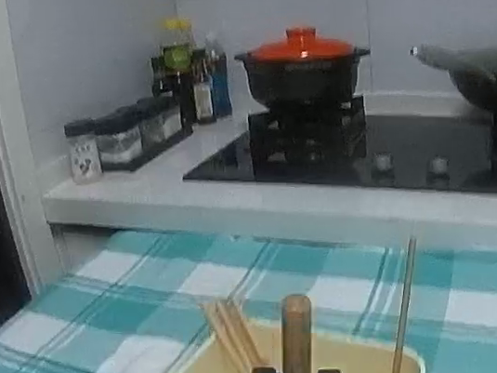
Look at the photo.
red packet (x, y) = No red packet visible
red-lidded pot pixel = (x=302, y=68)
